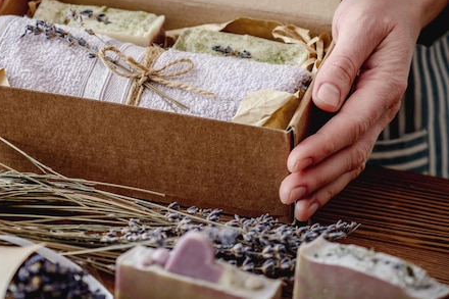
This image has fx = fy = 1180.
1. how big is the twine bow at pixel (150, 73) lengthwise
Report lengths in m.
0.081
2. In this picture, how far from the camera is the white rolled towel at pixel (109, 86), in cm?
77.7
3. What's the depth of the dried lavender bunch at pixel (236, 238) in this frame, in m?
0.683
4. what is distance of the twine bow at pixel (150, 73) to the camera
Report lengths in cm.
77.2
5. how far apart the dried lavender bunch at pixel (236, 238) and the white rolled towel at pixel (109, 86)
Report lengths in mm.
149
